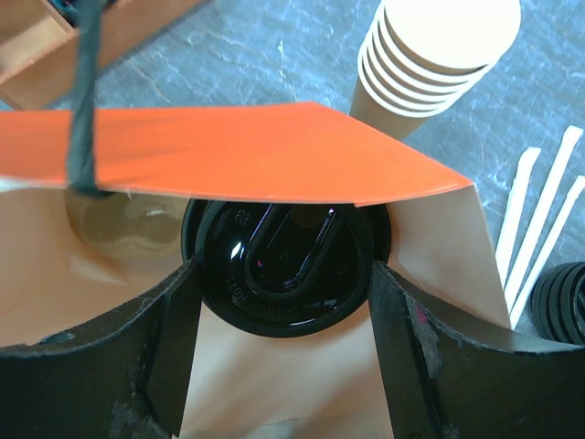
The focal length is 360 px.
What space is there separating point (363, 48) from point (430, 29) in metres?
0.066

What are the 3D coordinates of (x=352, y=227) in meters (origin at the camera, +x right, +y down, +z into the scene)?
(0.023, 0.003, 0.135)

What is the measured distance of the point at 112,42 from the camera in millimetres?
354

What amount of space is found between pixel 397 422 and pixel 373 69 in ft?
0.771

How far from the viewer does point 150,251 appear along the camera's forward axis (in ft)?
0.884

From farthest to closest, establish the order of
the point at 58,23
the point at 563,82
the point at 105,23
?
the point at 563,82 → the point at 58,23 → the point at 105,23

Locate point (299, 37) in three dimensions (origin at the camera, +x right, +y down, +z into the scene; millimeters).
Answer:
(9, -204, 396)

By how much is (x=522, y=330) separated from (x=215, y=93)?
38.5cm

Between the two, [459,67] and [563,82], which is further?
[563,82]

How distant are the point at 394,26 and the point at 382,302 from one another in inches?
7.11

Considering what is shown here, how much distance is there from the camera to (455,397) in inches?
2.82

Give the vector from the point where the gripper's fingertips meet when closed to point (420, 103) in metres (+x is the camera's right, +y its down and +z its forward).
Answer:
(0.098, -0.108, 0.116)

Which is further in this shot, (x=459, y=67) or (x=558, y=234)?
(x=558, y=234)

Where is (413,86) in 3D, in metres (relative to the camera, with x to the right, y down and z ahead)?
(0.085, -0.093, 0.248)

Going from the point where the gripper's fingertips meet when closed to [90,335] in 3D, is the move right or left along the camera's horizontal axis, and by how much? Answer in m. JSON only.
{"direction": "left", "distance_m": 0.041}

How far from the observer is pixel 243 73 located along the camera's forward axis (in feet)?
1.249

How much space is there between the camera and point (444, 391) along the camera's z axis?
7.6 cm

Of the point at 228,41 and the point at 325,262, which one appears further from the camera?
the point at 228,41

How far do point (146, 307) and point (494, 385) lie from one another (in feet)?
0.265

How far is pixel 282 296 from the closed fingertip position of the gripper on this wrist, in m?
0.012

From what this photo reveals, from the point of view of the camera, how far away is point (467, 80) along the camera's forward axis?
0.775ft

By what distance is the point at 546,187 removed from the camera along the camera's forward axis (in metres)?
0.374

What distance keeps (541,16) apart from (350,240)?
47.7 cm

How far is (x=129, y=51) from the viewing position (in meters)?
0.376

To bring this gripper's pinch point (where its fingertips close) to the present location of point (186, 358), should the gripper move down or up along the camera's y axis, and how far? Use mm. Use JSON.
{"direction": "down", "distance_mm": 26}

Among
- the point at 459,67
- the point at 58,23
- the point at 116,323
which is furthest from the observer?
the point at 58,23

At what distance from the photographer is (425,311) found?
9.0cm
